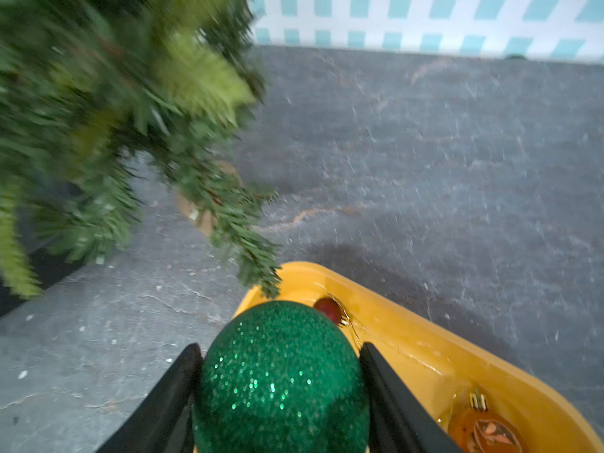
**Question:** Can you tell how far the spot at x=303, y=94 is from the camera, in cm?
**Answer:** 39.5 cm.

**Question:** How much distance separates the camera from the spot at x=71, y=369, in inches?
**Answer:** 10.3 in.

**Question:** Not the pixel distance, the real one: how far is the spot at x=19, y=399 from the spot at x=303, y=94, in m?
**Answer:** 0.498 m.

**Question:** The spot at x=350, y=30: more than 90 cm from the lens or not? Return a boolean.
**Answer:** False

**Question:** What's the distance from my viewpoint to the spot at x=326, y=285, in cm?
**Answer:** 22.8 cm.

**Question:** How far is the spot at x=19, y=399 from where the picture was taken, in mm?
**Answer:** 252 mm.

